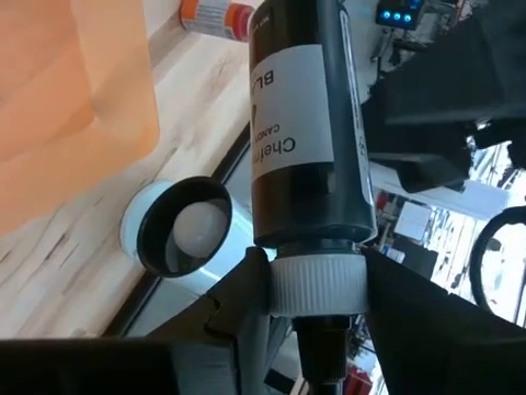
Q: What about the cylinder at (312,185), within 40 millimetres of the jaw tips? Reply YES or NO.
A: YES
